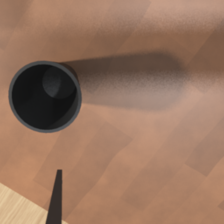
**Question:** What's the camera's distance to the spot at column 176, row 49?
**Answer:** Its depth is about 32.2 cm.

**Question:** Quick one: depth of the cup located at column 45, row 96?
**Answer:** The depth is 31.5 cm.

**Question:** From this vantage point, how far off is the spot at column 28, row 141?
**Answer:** 34.4 cm or so.

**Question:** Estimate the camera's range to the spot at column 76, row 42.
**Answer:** Depth: 31.5 cm.

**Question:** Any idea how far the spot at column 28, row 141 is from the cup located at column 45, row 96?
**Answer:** I get 7.0 cm.

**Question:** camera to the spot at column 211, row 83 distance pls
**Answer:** Around 33.5 cm.

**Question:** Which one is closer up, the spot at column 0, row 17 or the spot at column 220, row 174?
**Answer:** The spot at column 0, row 17 is closer.

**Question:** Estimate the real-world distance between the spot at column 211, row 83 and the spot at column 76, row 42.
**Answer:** Around 16.5 cm.

